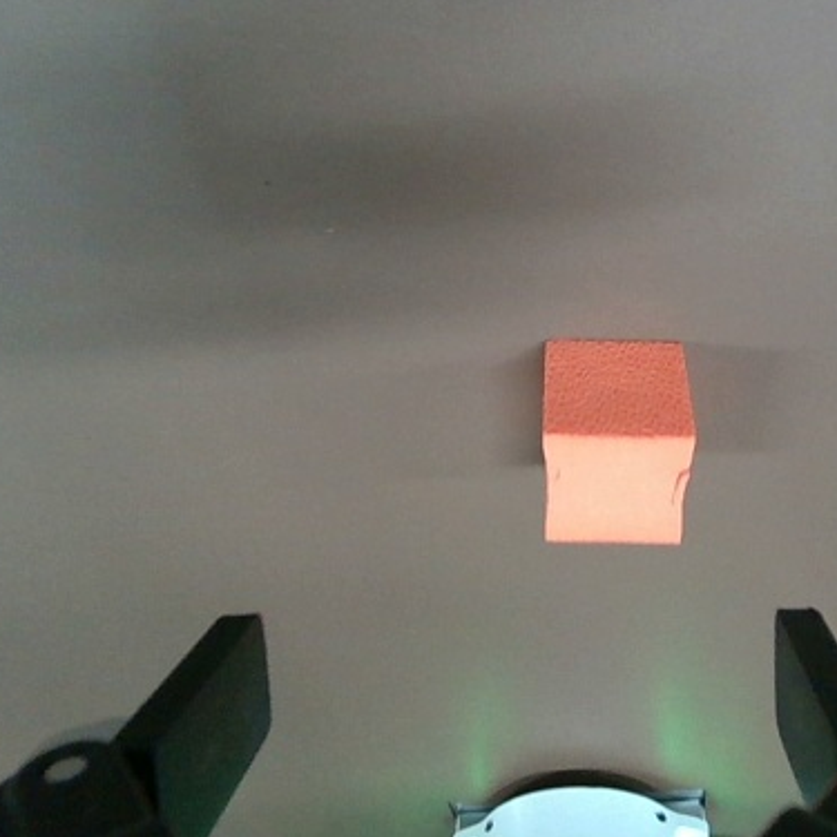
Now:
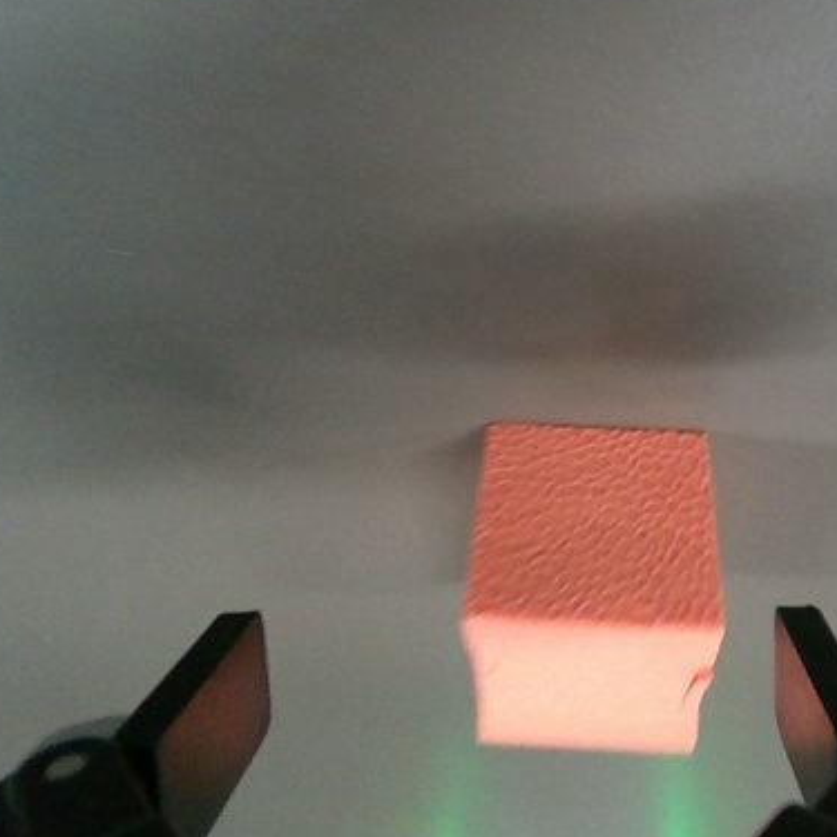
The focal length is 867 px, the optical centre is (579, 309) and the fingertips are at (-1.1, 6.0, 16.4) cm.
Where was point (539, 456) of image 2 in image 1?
[578, 356]
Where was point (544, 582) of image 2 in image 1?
[588, 417]
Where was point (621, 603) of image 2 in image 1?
[635, 426]
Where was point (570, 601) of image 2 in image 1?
[605, 425]
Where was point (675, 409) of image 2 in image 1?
[662, 327]
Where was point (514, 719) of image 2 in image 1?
[569, 520]
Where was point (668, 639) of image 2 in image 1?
[663, 446]
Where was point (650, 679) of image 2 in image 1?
[653, 480]
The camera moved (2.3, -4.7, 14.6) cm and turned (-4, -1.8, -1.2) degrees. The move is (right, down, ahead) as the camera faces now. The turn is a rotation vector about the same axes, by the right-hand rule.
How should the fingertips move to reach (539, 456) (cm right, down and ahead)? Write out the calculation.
Same point in image 1: (578, 356)
Lens distortion: small
Corrected for the turn = (578, 356) rotated by (4, 1.8, 1.2) degrees = (605, 296)
Disparity in y = 296 − 456 = -160 px
Pixels from centre = 296 − 309 = -13 px
Depth = (focal length × move down − pixels from centre × move ahead) / disparity = (867 × (-4.7) − (-13) × 14.6) / (-160) = (-4074.9 − (-189.8)) / (-160) = -3885.1 / (-160) = 24.3 cm
Right of the camera = (x − centre x) × depth / focal length = (539 − 579) × 24.3 / 867 = -1.1 cm
Down from the camera = (y − centre y) × depth / focal length = (456 − 309) × 24.3 / 867 = 4.1 cm
From the fingertips = (right, down, depth) − fingertips = (-1.1, 4.1, 24.3) − (-1.1, 6.0, 16.4) = (0.0, -1.9, 7.9) cm
Would the fingertips close on that exact spot? no
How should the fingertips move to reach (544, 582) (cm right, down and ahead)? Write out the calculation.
Same point in image 1: (588, 417)
Lens distortion: small
Corrected for the turn = (588, 417) rotated by (4, 1.8, 1.2) degrees = (614, 356)
Disparity in y = 356 − 582 = -226 px
Pixels from centre = 356 − 309 = 47 px
Depth = (focal length × move down − pixels from centre × move ahead) / disparity = (867 × (-4.7) − 47 × 14.6) / (-226) = (-4074.9 − 686.2) / (-226) = -4761.1 / (-226) = 21.1 cm
Right of the camera = (x − centre x) × depth / focal length = (544 − 579) × 21.1 / 867 = -0.9 cm
Down from the camera = (y − centre y) × depth / focal length = (582 − 309) × 21.1 / 867 = 6.6 cm
From the fingertips = (right, down, depth) − fingertips = (-0.9, 6.6, 21.1) − (-1.1, 6.0, 16.4) = (0.2, 0.6, 4.7) cm
Would the fingertips close on that exact spot? no
